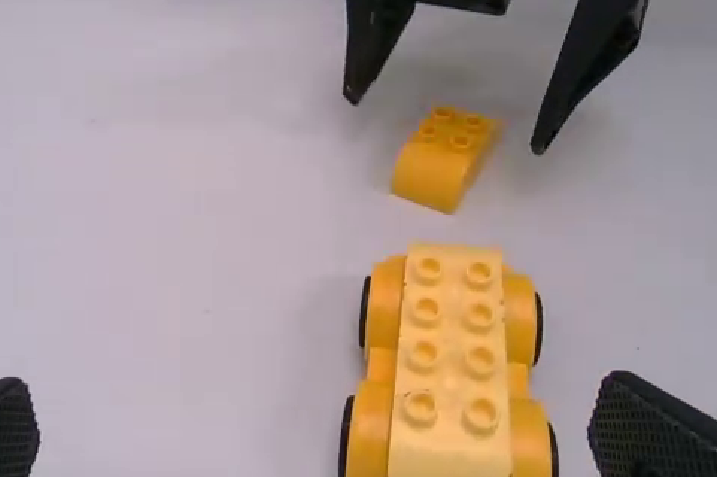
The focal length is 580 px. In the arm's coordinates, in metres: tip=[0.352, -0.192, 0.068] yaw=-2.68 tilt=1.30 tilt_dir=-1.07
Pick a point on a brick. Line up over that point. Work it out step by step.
Brick: pixel (446, 157)
Going straight down, the gripper lands: below the picture
Error right in the picture ≈ 0.050 m
Error up in the picture ≈ 0.161 m
Picture right, in the arm's axes = (cos(yaw), sin(yaw)) = (cos(-2.68), sin(-2.68)) = (-0.895, -0.445)
Picture up, in the arm's axes = (-sin(yaw), cos(yaw)) = (0.445, -0.895)
Move = error right × picture right + error up × picture up = 0.050 × (-0.895, -0.445) + 0.161 × (0.445, -0.895) = (0.027, -0.166) m
Target = tip + move = (0.352, -0.192) + (0.027, -0.166) = (0.379, -0.358) m
Distance to move = √(0.027² + (-0.166)²) = 0.168 m
Lined up already (within 0.02 m)? 0.168 ≥ 0.02, so no
